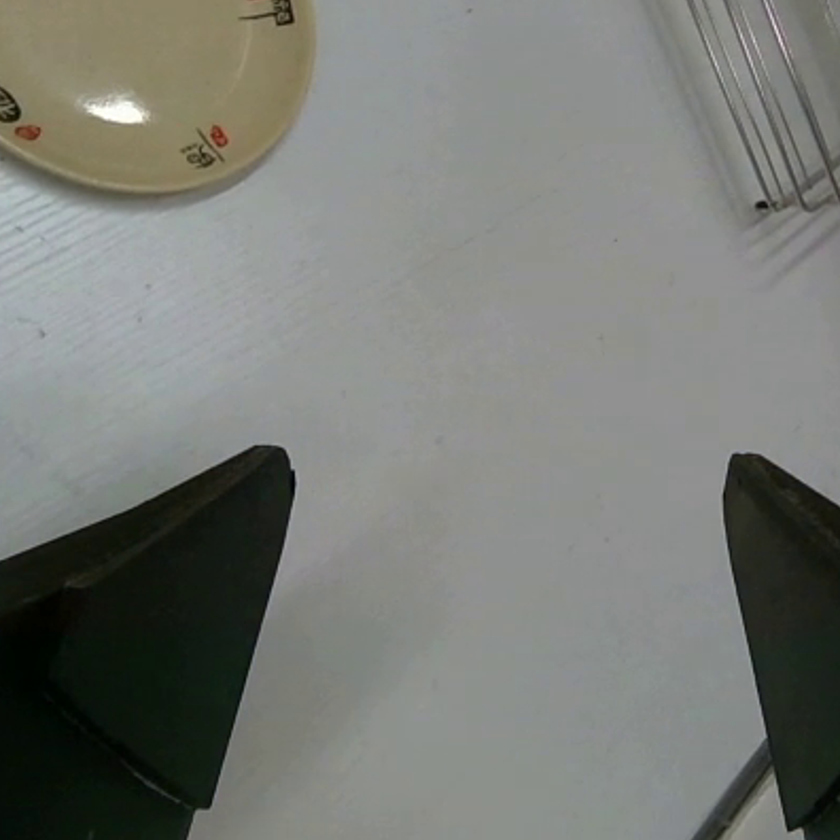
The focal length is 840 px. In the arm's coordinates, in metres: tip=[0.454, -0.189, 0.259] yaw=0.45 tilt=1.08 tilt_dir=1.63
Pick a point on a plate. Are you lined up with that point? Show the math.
Plate: pixel (109, 9)
Going straight down, the gripper lands at: (188, 442)
Gap right in the picture ≈ -0.037 m
Gap up in the picture ≈ 0.173 m
Picture right, in the arm's axes = (cos(yaw), sin(yaw)) = (cos(0.45), sin(0.45)) = (0.900, 0.435)
Picture up, in the arm's axes = (-sin(yaw), cos(yaw)) = (-0.435, 0.900)
Move = gap right · picture right + gap up · picture up = -0.037 · (0.900, 0.435) + 0.173 · (-0.435, 0.900) = (-0.109, 0.140) m
New position = tip + move = (0.454, -0.189) + (-0.109, 0.140) = (0.345, -0.049) m
Distance to move = √((-0.109)² + 0.140²) = 0.177 m
Lined up (within 0.02 m)? 0.177 ≥ 0.02, so no
